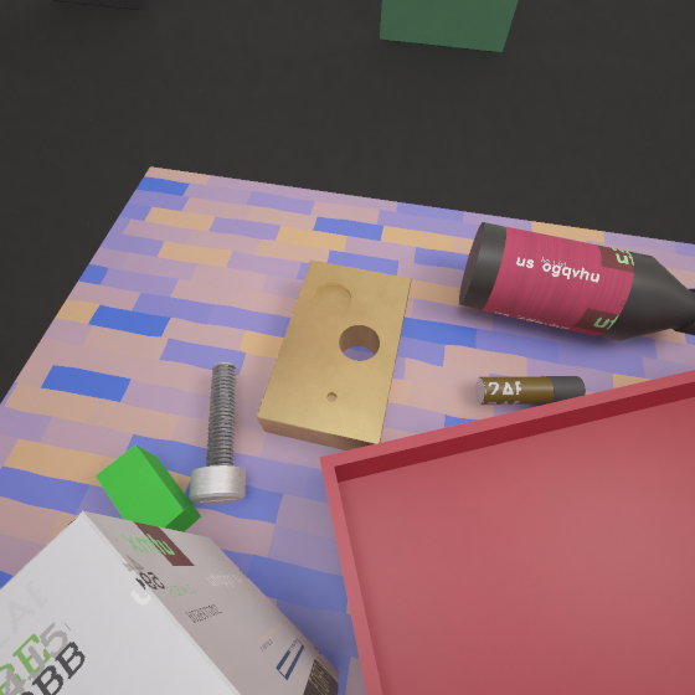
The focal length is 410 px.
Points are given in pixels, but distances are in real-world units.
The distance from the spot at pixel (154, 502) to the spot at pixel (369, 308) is 6.7 inches.
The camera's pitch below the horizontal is 62°.
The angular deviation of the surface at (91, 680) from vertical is 90°.
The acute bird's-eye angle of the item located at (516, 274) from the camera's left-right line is 16°.
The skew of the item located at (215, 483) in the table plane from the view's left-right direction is 85°.
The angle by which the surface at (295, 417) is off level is 0°.
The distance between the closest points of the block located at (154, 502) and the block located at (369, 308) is 2.3 inches.
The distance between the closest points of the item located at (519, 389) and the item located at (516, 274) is 1.3 inches.
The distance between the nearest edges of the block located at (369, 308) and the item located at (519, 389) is 2.2 inches.
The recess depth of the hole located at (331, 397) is 0.2 inches.
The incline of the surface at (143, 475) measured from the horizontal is 0°.
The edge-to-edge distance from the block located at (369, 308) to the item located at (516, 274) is 1.5 inches.
